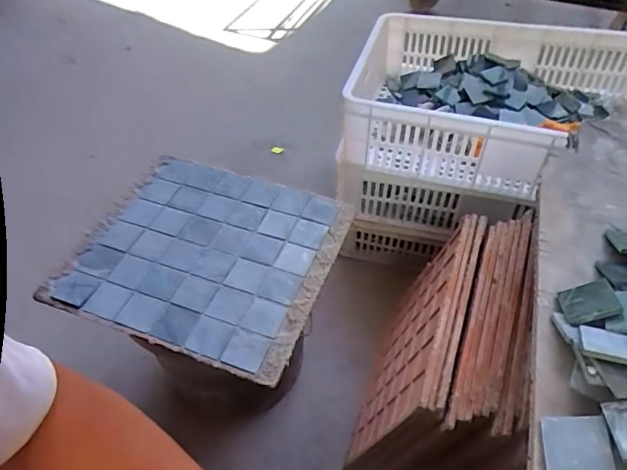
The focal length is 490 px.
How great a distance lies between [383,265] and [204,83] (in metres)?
0.859

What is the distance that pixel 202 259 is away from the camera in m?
0.706

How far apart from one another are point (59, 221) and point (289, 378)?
1253 millimetres

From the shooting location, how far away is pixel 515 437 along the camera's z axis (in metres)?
0.577

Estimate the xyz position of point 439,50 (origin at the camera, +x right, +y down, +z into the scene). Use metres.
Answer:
(0.265, -0.389, 1.030)

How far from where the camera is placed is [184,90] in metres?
1.592

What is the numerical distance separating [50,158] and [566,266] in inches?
68.33

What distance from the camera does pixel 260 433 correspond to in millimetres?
968

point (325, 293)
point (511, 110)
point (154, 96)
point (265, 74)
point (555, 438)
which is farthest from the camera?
point (154, 96)

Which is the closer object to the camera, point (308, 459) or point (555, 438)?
point (555, 438)

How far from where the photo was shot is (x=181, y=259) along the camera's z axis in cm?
70.3

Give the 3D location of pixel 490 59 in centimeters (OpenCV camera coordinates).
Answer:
(36.9, -36.7, 102.3)

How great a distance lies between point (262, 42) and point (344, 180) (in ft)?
2.483

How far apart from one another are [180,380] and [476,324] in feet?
1.534

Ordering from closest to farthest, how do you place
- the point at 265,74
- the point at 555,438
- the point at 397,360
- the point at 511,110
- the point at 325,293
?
the point at 555,438, the point at 397,360, the point at 511,110, the point at 325,293, the point at 265,74

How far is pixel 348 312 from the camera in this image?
3.509 feet

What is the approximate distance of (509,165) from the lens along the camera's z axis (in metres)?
0.838

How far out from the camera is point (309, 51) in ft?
4.198

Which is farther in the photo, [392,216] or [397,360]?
[392,216]

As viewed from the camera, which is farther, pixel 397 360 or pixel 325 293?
pixel 325 293

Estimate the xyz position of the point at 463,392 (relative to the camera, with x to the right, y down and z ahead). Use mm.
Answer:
(184, 195, 603)

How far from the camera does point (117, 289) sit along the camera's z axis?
0.666 m

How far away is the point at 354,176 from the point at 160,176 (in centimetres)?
36.1
